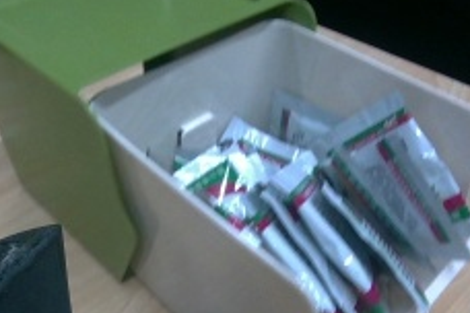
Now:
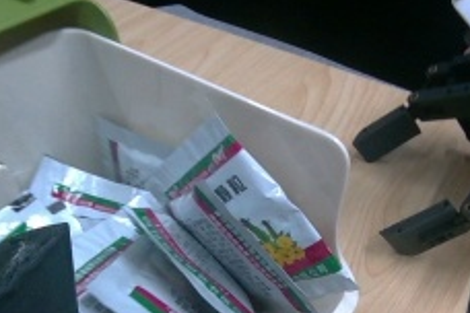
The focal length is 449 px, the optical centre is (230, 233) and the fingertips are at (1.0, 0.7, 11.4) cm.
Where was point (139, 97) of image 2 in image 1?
[320, 77]
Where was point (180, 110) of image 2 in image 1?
[360, 86]
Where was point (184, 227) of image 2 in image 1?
[357, 173]
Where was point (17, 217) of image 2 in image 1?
[220, 155]
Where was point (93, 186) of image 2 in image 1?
[265, 142]
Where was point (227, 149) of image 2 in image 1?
[400, 117]
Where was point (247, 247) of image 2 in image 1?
[409, 188]
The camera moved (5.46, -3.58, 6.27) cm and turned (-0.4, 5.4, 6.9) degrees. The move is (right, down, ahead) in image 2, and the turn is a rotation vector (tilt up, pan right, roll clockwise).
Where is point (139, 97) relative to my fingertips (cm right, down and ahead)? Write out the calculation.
Match in image 1: (320, 77)
Lens distortion: small
Corrected for the turn = (320, 77) rotated by (0.4, -5.4, -6.9) degrees = (258, 68)
Disparity in x = 258 - 139 = 119 px
Pixels from centre = 258 - 230 = 28 px
Depth = (focal length * move right - pixels from centre * move ahead) / disparity = (449 * 5.46 - 28 * 6.27) / 119 = (2451.54 - 175.56) / 119 = 2275.98 / 119 = 19.1 cm
Right of the camera = (x - centre x) * depth / focal length = (139 - 230) * 19.1 / 449 = -3.9 cm
Down from the camera = (y - centre y) * depth / focal length = (97 - 233) * 19.1 / 449 = -5.8 cm
Offset = (right, down, depth) - fingertips = (-3.9, -5.8, 19.1) - (1.0, 0.7, 11.4) = (-4.9, -6.5, 7.7) cm
Between the fingers? no
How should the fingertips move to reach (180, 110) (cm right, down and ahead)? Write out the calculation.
Match in image 1: (360, 86)
Lens distortion: small
Corrected for the turn = (360, 86) rotated by (0.4, -5.4, -6.9) degrees = (297, 74)
Disparity in x = 297 - 180 = 117 px
Pixels from centre = 297 - 230 = 67 px
Depth = (focal length * move right - pixels from centre * move ahead) / disparity = (449 * 5.46 - 67 * 6.27) / 117 = (2451.54 - 420.09) / 117 = 2031.45 / 117 = 17.4 cm
Right of the camera = (x - centre x) * depth / focal length = (180 - 230) * 17.4 / 449 = -1.9 cm
Down from the camera = (y - centre y) * depth / focal length = (110 - 233) * 17.4 / 449 = -4.8 cm
Offset = (right, down, depth) - fingertips = (-1.9, -4.8, 17.4) - (1.0, 0.7, 11.4) = (-2.9, -5.5, 6.0) cm
Between the fingers? no
